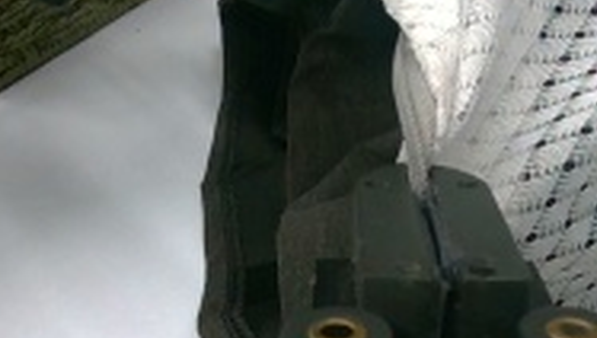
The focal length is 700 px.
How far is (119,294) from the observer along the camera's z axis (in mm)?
250

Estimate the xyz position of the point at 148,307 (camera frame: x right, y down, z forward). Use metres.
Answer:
(-0.051, 0.048, 0.243)

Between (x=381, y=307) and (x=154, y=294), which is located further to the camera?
(x=154, y=294)

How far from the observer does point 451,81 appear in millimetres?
120

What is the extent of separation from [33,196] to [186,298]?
9.4 cm

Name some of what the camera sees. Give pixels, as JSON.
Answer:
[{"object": "dark cloth", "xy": [298, 164]}]

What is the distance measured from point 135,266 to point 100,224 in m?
0.028

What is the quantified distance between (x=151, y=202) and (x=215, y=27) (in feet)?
0.340

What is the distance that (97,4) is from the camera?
0.347 metres

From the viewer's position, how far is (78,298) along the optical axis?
0.833ft

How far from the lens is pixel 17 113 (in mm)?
331

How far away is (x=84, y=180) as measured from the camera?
0.957ft

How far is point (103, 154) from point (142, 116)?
24 millimetres

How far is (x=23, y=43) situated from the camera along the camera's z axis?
336mm

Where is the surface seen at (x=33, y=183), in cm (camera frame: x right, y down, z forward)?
(-11.0, 0.6, 29.8)

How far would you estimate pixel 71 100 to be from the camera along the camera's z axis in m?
0.327
